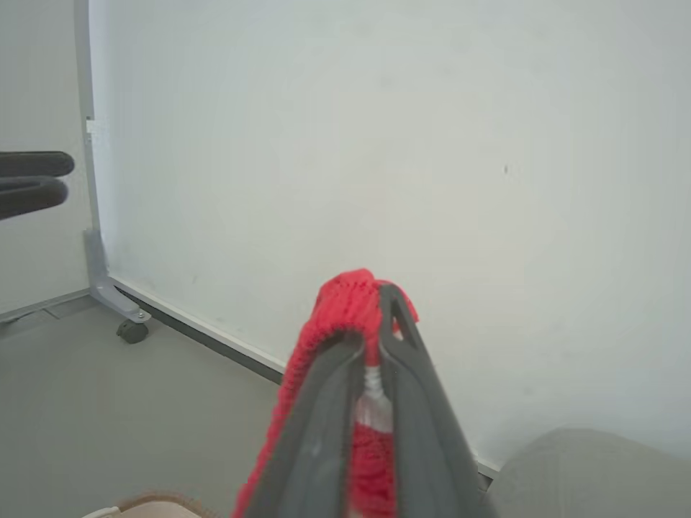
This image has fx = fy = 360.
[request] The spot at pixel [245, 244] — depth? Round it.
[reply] It's about 31 in away.
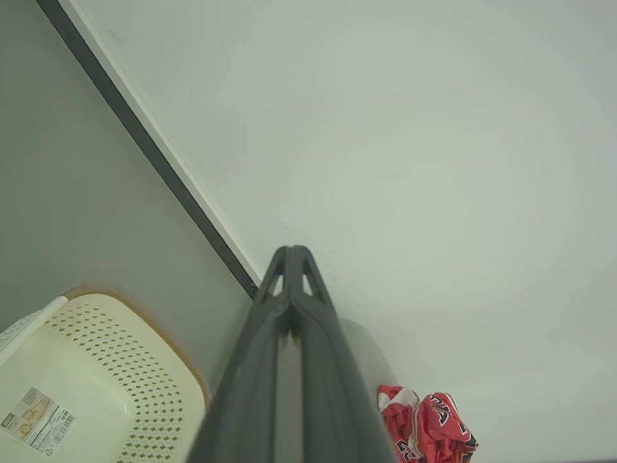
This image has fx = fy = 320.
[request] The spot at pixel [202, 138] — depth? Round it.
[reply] It's about 25 in away.
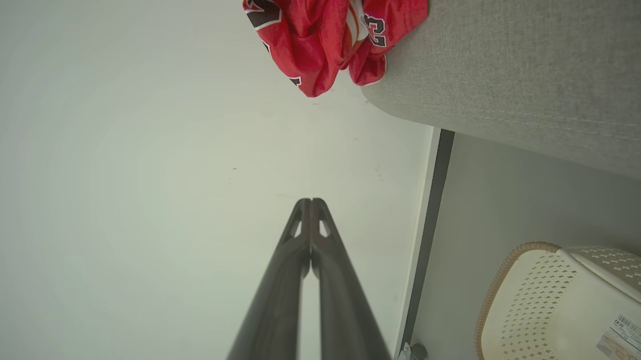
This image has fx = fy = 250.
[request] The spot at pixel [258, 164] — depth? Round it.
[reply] It's about 25 in away.
